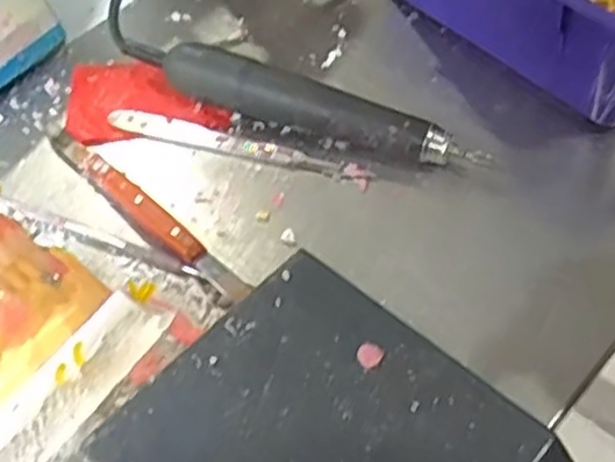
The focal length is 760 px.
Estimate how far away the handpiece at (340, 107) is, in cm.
36.0
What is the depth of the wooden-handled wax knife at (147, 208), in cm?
34.1
